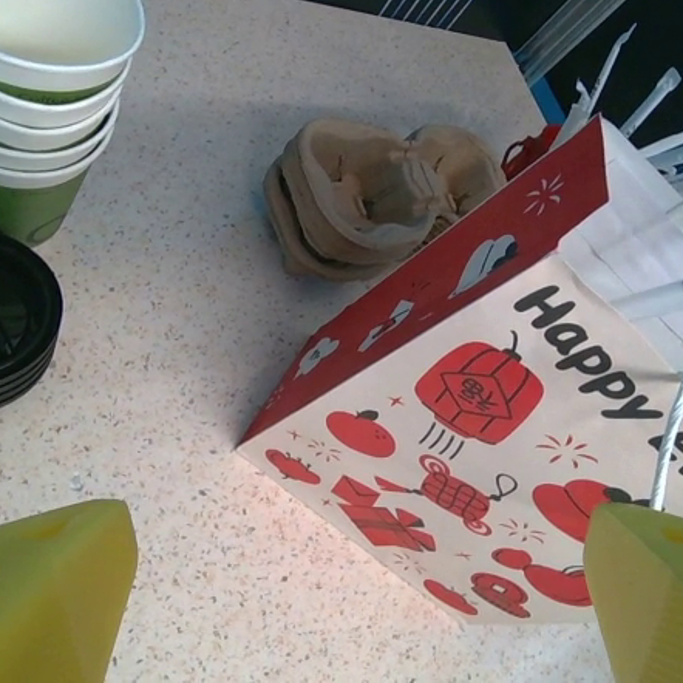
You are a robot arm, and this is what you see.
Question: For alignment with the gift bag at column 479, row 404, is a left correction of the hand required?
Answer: No.

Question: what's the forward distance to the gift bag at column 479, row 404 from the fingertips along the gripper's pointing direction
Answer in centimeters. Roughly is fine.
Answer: 14 centimeters.

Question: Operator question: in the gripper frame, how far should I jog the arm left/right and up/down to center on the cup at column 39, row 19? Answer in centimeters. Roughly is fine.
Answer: Left 15 centimeters, up 7 centimeters.

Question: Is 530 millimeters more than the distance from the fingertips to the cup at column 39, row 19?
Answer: Yes.

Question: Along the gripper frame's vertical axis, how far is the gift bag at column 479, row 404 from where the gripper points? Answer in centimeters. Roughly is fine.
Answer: Down 8 centimeters.

